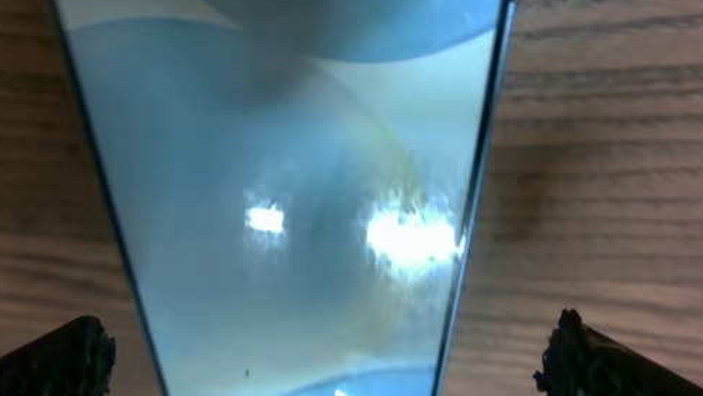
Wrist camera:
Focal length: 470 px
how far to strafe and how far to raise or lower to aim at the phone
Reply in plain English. The horizontal and vertical correction to target the phone is 0.008 m to the left and 0.057 m up.
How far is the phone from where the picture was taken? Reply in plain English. In this image, the depth of the phone is roughly 0.080 m.
